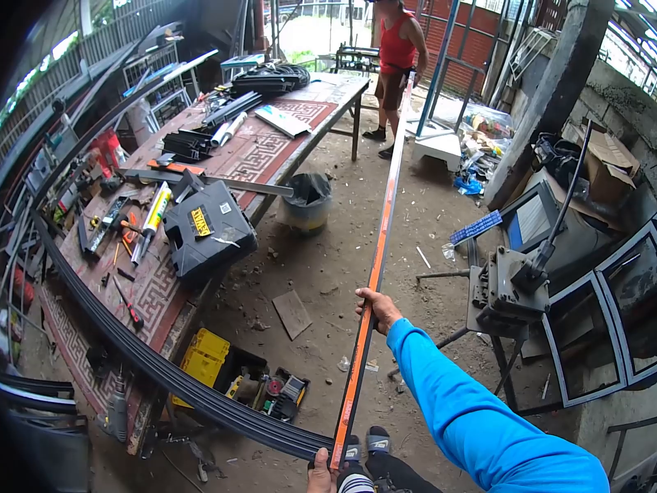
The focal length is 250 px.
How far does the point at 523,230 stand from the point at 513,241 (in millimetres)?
165

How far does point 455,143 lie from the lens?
81.04 inches

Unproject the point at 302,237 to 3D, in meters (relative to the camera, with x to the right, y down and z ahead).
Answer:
(-0.174, -0.058, 1.722)

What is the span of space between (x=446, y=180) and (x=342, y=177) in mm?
914

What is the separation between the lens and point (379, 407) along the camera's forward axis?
3.549ft

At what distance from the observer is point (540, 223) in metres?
1.082

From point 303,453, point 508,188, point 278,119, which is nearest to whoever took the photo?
point 303,453

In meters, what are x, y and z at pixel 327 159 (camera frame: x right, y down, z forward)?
(-0.025, -0.794, 2.226)

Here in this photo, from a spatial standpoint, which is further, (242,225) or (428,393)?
(242,225)

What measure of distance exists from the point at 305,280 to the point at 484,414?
1.366m

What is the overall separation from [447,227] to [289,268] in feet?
3.820

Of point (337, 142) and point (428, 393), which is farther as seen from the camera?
point (337, 142)

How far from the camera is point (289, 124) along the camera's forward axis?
3.814 ft

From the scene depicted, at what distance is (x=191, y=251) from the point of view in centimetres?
67.0

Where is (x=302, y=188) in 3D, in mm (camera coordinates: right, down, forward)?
(-167, -366, 1575)

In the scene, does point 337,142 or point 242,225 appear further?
point 337,142

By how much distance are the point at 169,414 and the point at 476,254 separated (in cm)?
193.6

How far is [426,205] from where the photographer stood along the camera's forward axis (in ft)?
6.275

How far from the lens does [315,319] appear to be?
4.638 ft

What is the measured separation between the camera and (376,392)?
1.138m

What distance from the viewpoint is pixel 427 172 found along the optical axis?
2.065 metres

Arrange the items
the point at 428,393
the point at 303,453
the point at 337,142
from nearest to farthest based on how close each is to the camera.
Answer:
the point at 428,393 < the point at 303,453 < the point at 337,142

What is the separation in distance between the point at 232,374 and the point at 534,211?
2.005 m
